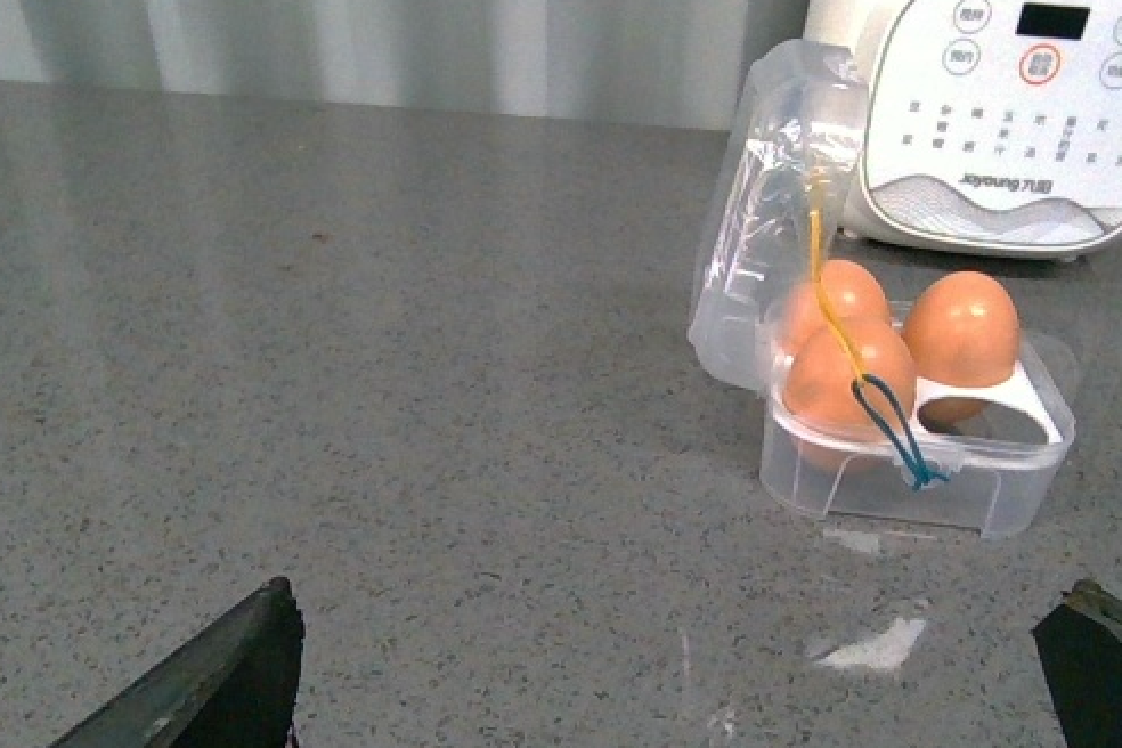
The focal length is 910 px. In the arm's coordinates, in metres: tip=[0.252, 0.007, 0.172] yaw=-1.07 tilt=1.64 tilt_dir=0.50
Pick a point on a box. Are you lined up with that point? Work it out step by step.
Box: at (977, 486)
Where the gripper would land, going straight down: below the image
Error right in the image ≈ 0.123 m
Error up in the image ≈ 0.177 m
Image right, in the arm's axes = (cos(yaw), sin(yaw)) = (cos(-1.07), sin(-1.07)) = (0.480, -0.877)
Image up, in the arm's axes = (-sin(yaw), cos(yaw)) = (0.877, 0.480)
Move = error right · image right + error up · image up = 0.123 · (0.480, -0.877) + 0.177 · (0.877, 0.480) = (0.214, -0.023) m
New position = tip + move = (0.252, 0.007) + (0.214, -0.023) = (0.466, -0.016) m
Length of the move = √(0.214² + (-0.023)²) = 0.215 m
Lined up (within 0.02 m)? 0.215 ≥ 0.02, so no
